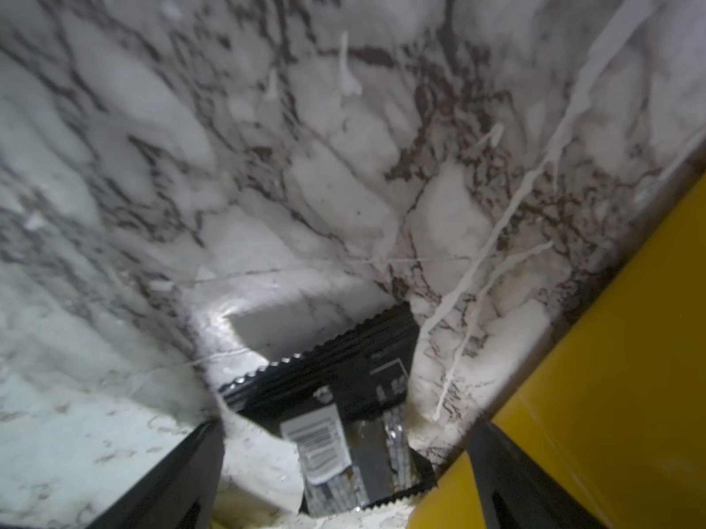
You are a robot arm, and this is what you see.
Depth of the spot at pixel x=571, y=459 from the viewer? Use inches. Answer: roughly 3.7in
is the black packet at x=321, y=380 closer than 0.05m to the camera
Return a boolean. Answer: false
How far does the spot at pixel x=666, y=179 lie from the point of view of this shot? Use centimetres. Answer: roughly 9.5cm
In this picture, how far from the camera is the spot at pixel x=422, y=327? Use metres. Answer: roughly 0.097m
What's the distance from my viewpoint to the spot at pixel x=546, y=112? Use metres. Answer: roughly 0.074m
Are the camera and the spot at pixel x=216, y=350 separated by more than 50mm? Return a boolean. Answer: true
